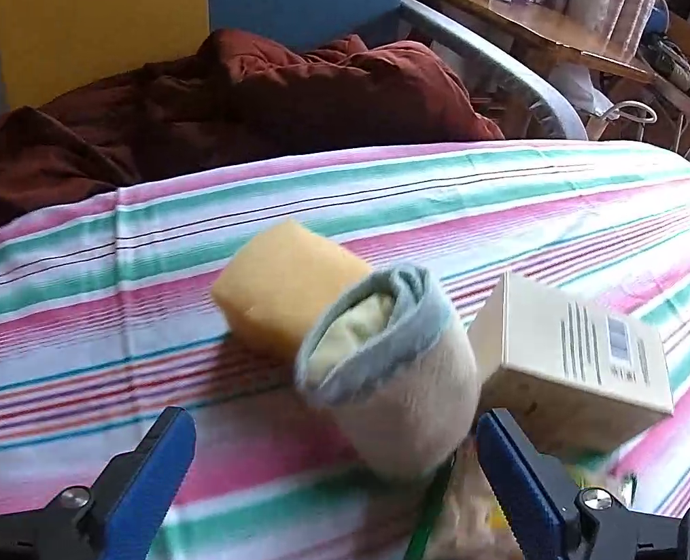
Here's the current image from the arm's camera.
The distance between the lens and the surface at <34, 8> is 42.3 cm.
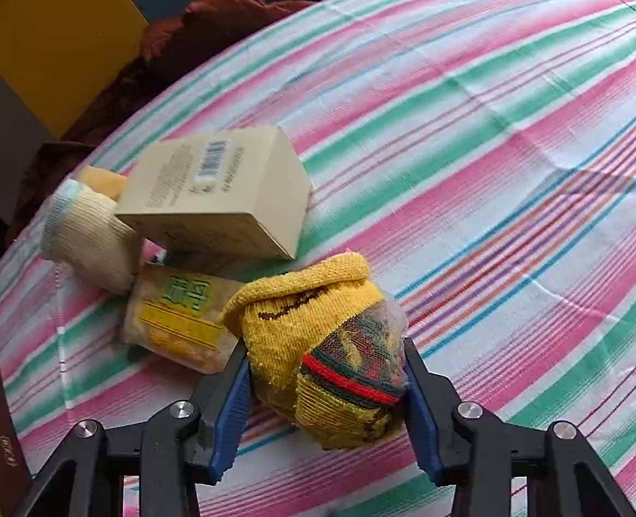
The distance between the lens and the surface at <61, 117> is 61.6 cm.
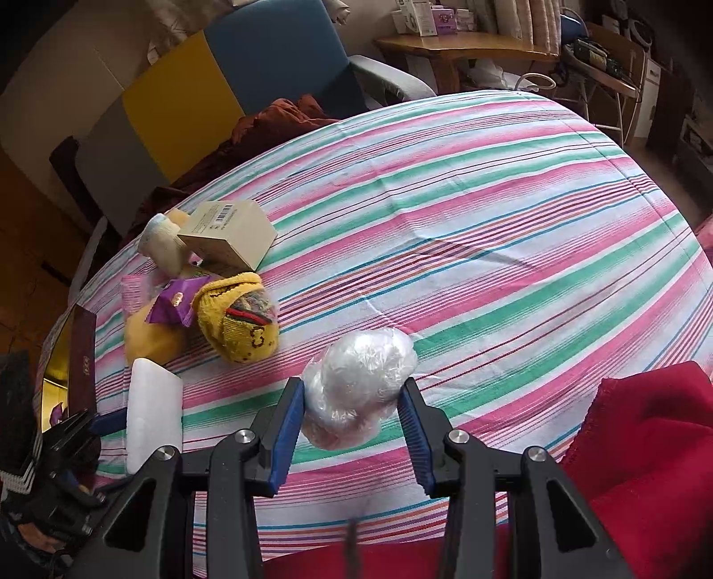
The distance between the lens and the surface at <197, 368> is 22.3 cm.
